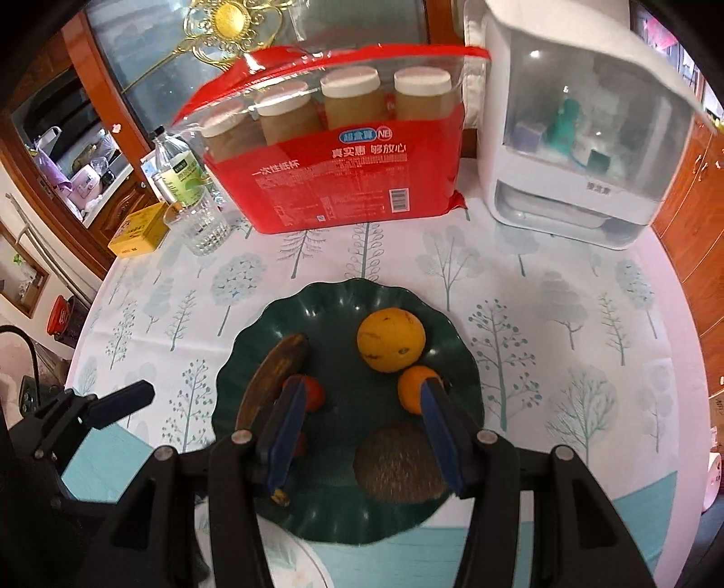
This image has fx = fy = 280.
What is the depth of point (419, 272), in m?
0.293
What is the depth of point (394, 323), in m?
0.210
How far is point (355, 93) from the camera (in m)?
0.187
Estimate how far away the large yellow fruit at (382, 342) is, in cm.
21.7
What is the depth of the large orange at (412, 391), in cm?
20.9
